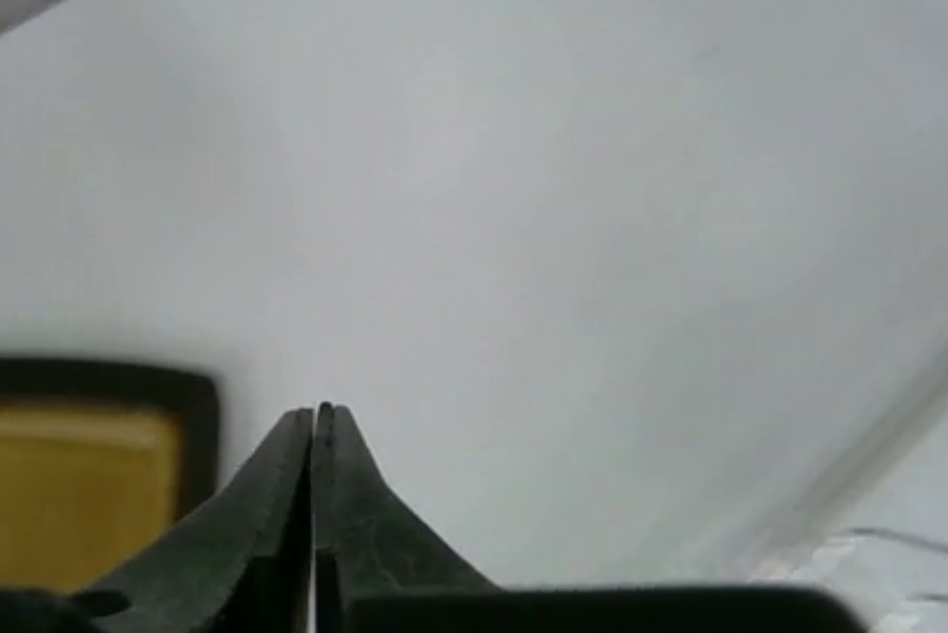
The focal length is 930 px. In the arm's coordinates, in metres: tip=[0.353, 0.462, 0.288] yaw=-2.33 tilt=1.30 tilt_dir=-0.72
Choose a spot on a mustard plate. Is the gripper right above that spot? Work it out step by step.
Mustard plate: at (8, 487)
Going straight down, the gripper lands at: (428, 601)
Offset right in the image ~ -0.189 m
Offset up in the image ~ 0.054 m
Image right, in the arm's axes = (cos(yaw), sin(yaw)) = (cos(-2.33), sin(-2.33)) = (-0.688, -0.725)
Image up, in the arm's axes = (-sin(yaw), cos(yaw)) = (0.725, -0.688)
Move = offset right * image right + offset up * image up = -0.189 * (-0.688, -0.725) + 0.054 * (0.725, -0.688) = (0.169, 0.100) m
Goal = tip + move = (0.353, 0.462) + (0.169, 0.100) = (0.522, 0.562) m
Length of the move = sqrt(0.169**2 + 0.100**2) = 0.196 m
Lined up (within 0.02 m)? 0.196 >= 0.02, so no
